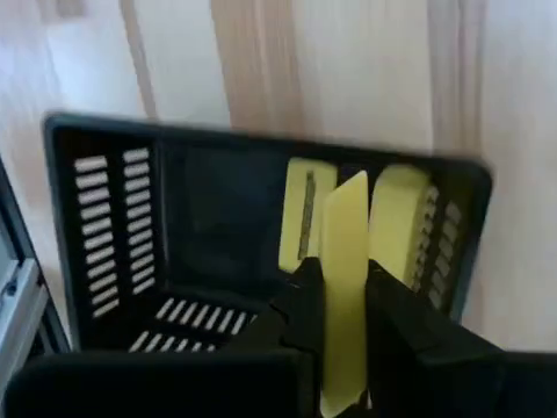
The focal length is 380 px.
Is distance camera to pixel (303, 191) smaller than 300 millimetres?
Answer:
Yes
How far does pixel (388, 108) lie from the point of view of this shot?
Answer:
Roughly 15.7 centimetres
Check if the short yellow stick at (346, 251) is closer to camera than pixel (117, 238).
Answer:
Yes
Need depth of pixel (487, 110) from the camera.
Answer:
Roughly 14.7 centimetres
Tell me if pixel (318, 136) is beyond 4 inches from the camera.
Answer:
Yes
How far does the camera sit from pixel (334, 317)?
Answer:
Roughly 8.6 centimetres
